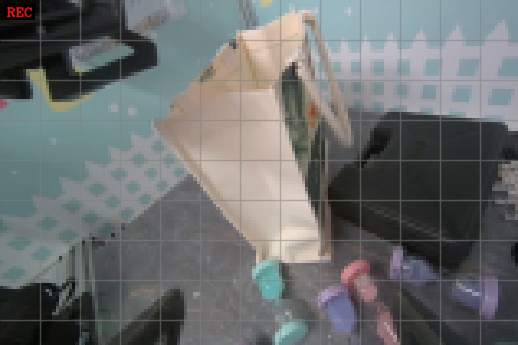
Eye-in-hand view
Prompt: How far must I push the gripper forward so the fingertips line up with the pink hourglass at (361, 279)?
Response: About 124 mm

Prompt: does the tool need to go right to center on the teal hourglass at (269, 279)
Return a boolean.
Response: False

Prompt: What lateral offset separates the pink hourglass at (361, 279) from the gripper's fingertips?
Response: Right 89 mm

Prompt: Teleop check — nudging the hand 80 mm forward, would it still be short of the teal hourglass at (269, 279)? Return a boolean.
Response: True

